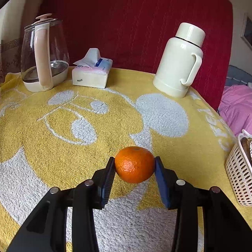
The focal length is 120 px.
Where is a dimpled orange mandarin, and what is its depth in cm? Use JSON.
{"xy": [135, 164], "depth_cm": 9.9}
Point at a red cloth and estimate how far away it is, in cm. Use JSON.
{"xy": [135, 29], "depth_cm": 60.4}
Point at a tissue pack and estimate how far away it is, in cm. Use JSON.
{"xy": [91, 70], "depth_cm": 25.4}
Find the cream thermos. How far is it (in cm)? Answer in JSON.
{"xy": [181, 60], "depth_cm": 28.1}
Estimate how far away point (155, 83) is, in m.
0.373
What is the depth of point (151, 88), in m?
0.353
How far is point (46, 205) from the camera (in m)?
0.050
